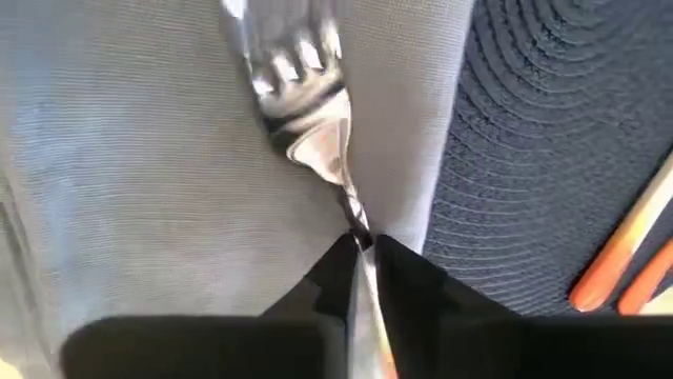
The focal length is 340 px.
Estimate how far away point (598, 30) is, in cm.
11.4
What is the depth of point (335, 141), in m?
0.091
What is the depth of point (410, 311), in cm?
7.5
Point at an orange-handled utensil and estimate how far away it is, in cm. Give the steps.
Pixel: (592, 290)
Opposite edges: (618, 227), (641, 243)
Size in pixels = √((641 - 618)² + (243 - 227)²) = 28 px
Actual size ≈ 1.3 cm
Distance = focal length · actual size / size in pixels = 340 · 1.3 / 28 = 15.8 cm
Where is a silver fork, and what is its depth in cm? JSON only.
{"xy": [288, 43], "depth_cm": 7.8}
